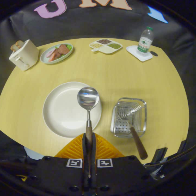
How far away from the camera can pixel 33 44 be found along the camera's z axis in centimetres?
38.9

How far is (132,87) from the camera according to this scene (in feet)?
1.064

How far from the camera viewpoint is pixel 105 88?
12.83 inches

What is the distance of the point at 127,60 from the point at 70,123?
405mm

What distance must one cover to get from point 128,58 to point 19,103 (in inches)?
23.46

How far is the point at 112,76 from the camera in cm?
34.6

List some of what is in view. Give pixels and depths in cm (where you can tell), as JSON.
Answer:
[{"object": "cream toaster", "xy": [24, 55], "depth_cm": 30.5}, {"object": "wire cutlery holder", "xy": [129, 117]}, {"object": "round white plate", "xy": [63, 109], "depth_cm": 29.3}, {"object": "round wooden table", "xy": [140, 79], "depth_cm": 34.0}, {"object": "water bottle", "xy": [145, 41]}, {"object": "spoon", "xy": [88, 98], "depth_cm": 16.4}]

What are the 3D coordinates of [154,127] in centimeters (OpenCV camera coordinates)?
(20.9, 12.0, 26.0)

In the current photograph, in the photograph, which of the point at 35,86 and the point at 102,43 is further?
the point at 102,43

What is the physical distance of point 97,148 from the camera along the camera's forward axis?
0.305 feet

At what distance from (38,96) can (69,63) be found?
9.26 inches

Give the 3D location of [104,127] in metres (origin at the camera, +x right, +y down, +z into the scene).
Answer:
(0.024, 0.108, 0.271)

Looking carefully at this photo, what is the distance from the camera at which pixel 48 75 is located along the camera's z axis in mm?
367

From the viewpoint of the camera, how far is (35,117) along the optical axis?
0.944 feet

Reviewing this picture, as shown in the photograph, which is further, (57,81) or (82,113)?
(57,81)

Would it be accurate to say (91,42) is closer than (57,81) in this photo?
No

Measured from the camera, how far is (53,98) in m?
0.300

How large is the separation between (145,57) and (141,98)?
294mm
